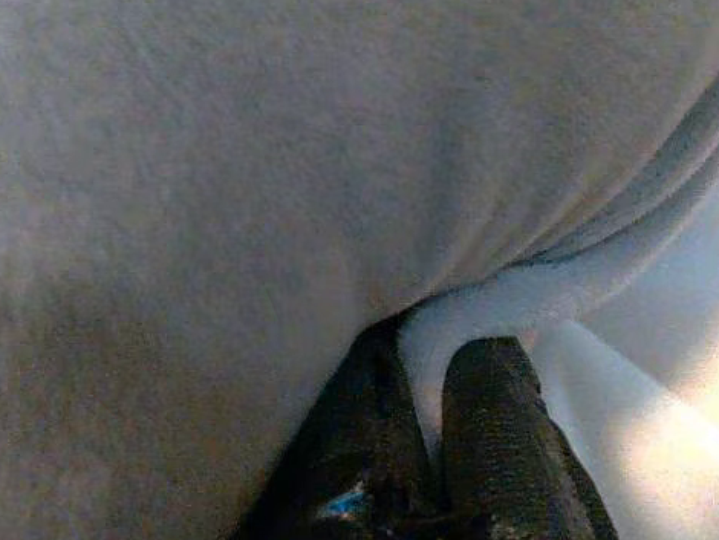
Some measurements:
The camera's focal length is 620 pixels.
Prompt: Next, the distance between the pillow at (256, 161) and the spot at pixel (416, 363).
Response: about 3.2 centimeters

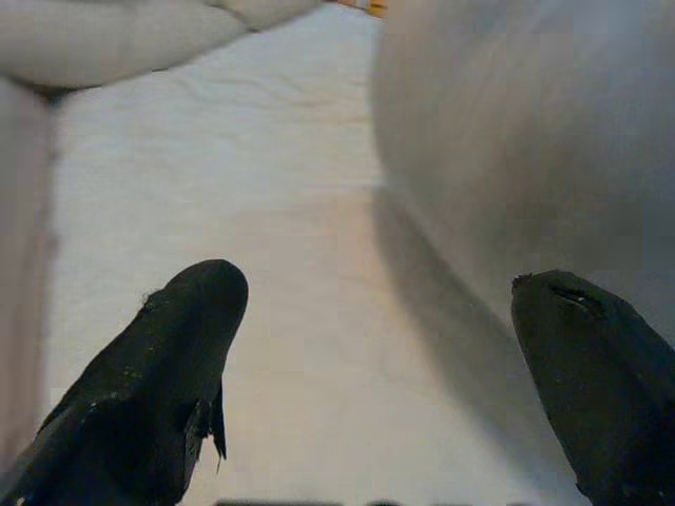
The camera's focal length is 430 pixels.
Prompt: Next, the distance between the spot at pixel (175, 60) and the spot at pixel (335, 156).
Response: about 59.4 centimeters

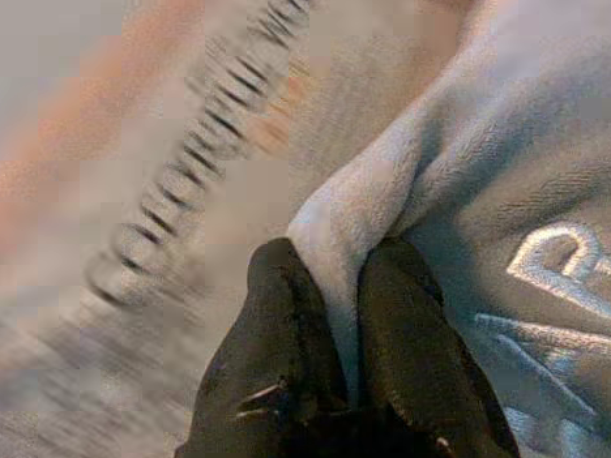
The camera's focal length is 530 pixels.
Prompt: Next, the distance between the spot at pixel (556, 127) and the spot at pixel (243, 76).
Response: about 67.8 centimeters

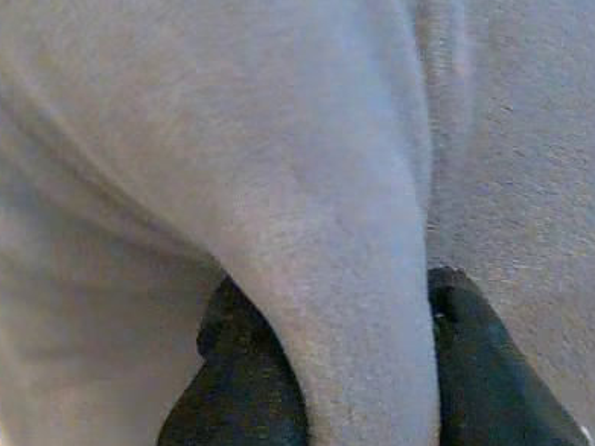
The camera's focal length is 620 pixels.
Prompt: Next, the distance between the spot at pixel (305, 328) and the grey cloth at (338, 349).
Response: about 0.4 centimeters

